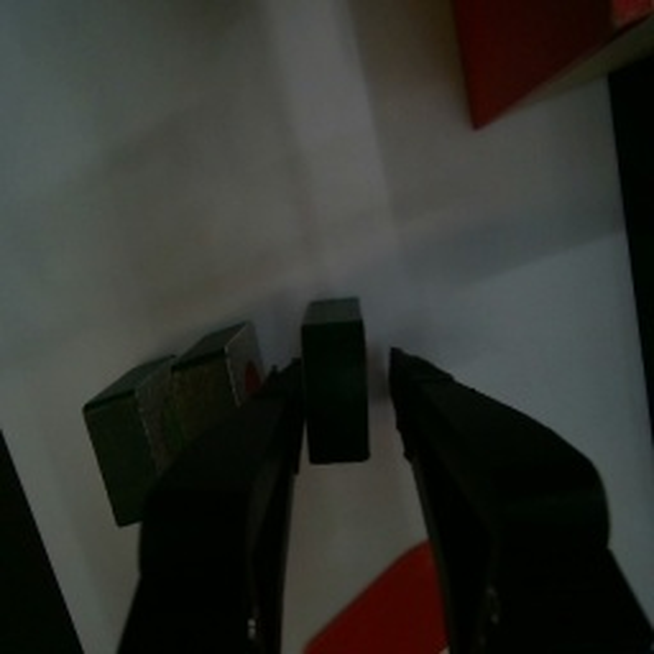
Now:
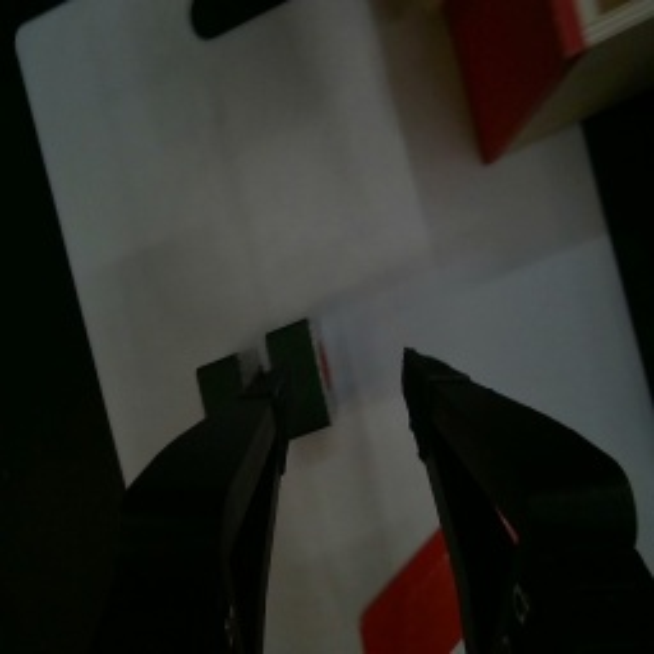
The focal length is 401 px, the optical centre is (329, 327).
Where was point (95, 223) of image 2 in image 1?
out of view
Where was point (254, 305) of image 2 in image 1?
[149, 325]
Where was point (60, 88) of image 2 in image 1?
out of view
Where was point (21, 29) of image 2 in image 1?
out of view
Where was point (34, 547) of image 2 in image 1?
out of view
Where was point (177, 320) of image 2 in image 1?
[62, 343]
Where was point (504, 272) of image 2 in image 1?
[441, 284]
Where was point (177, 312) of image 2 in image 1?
[61, 335]
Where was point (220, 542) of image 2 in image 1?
on the gripper
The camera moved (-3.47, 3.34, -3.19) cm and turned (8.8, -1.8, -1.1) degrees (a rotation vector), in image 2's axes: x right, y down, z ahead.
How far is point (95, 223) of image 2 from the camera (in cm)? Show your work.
Match in image 1: out of view, so can't triangulate
Estimated depth ≈ 21.2 cm
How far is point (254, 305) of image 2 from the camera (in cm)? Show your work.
Match in image 1: (149, 325)
Lens distortion: small
Corrected for the turn = (149, 325) rotated by (-8.8, 1.8, 1.1) degrees = (162, 383)
Shift in x = 162 − 254 = -92 px
Pixels from centre = 162 − 329 = -167 px
Depth = (focal length × move right − pixels from centre × move ahead) / shift = (401 × (-3.47) − (-167) × (-3.19)) / (-92) = (-1391.47 − 532.73) / (-92) = -1924.2 / (-92) = 20.9 cm
